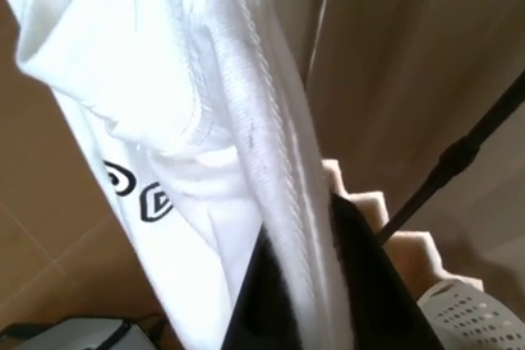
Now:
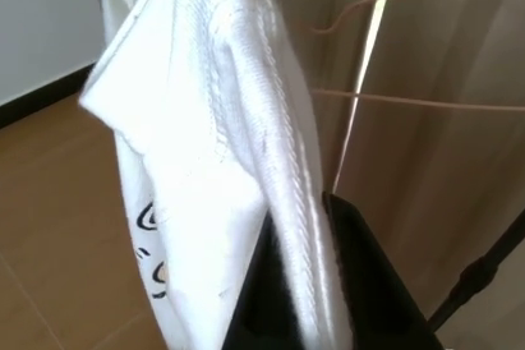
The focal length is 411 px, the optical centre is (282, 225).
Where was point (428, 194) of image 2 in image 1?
[412, 71]
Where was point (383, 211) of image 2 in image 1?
[363, 91]
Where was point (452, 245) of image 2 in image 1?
[434, 127]
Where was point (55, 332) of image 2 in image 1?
[30, 232]
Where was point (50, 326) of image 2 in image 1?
[24, 226]
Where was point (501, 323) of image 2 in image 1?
[477, 205]
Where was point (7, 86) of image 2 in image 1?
out of view
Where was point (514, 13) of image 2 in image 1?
out of view
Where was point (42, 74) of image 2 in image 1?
out of view
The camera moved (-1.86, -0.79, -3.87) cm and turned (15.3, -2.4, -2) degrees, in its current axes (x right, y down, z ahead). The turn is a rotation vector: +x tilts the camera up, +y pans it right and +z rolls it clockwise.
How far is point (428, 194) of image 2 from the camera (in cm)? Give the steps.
In image 1: (412, 71)
Lens distortion: small
With the camera's turn undone = (412, 71) rotated by (-15.3, 2.4, 2) degrees = (426, 191)
Disparity in y = 191 - 194 = -3 px, too small to triangulate
Depth ~ 94.0 cm
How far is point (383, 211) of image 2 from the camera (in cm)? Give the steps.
In image 1: (363, 91)
Lens distortion: small
With the camera's turn undone = (363, 91) rotated by (-15.3, 2.4, 2) degrees = (379, 208)
Disparity in x = 379 - 383 = -4 px, too small to triangulate
Depth ~ 110.3 cm
